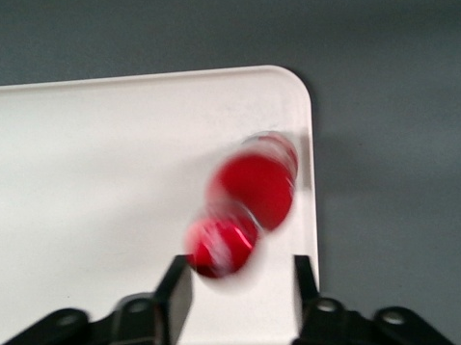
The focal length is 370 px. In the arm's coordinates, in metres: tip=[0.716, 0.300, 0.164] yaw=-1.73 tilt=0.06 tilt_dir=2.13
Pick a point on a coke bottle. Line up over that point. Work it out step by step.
Coke bottle: at (241, 205)
Going straight down, the gripper lands at: (237, 272)
Offset right in the image ≈ 0.000 m
Offset up in the image ≈ 0.020 m
Image right, in the arm's axes = (cos(yaw), sin(yaw)) = (cos(-1.73), sin(-1.73)) = (-0.159, -0.987)
Image up, in the arm's axes = (-sin(yaw), cos(yaw)) = (0.987, -0.159)
Move = offset right × image right + offset up × image up = 0.000 × (-0.159, -0.987) + 0.020 × (0.987, -0.159) = (0.020, -0.003) m
Target = tip + move = (0.716, 0.300) + (0.020, -0.003) = (0.736, 0.297) m
Length of the move = √(0.020² + (-0.003)²) = 0.02022 m
Lined up before moving (within 0.02 m)? 0.02022 ≥ 0.02, so no
